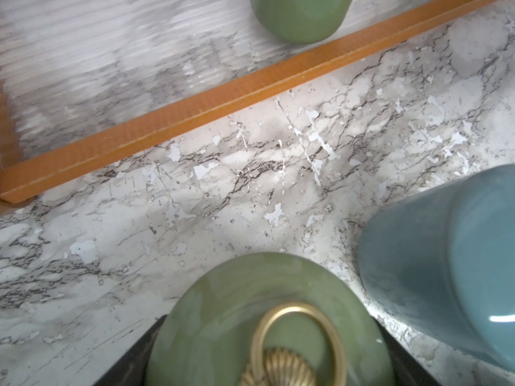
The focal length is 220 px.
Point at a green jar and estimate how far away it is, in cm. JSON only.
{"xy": [302, 21], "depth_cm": 14.4}
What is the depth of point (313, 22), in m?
0.146
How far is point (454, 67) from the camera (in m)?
0.196
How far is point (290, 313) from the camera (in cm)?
6.0
